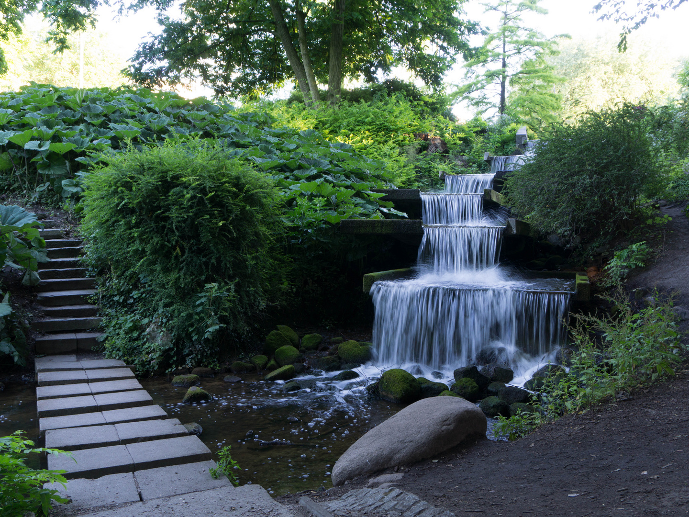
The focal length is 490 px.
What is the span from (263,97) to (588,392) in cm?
1735

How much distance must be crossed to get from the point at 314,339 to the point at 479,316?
2.46m

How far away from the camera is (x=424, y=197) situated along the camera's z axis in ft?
33.2

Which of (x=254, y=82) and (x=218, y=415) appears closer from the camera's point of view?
(x=218, y=415)

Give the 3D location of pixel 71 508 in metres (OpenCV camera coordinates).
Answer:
(-1.54, 1.41, 2.72)

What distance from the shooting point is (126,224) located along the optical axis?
6.36 meters

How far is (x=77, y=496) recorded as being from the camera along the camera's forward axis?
285 centimetres

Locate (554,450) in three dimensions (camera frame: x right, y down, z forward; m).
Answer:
(1.42, 1.30, 3.33)

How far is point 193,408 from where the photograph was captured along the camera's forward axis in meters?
5.24

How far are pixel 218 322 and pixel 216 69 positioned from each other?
1491cm

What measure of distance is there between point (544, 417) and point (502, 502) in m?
1.90

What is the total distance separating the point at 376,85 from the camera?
18513 mm

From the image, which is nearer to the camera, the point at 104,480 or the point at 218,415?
the point at 104,480

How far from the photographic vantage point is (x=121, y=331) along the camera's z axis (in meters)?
6.49

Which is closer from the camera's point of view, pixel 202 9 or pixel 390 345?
pixel 390 345

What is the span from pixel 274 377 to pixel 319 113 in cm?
1031

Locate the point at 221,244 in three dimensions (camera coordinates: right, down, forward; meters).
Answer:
(-1.58, -0.18, 6.25)

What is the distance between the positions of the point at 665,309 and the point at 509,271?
401 cm

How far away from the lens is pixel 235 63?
18465 mm

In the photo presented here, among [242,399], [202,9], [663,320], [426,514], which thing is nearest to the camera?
[426,514]

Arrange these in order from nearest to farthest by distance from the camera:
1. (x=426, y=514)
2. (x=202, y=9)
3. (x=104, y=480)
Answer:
(x=426, y=514) → (x=104, y=480) → (x=202, y=9)

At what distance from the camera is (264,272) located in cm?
700

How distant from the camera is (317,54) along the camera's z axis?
17.9 m
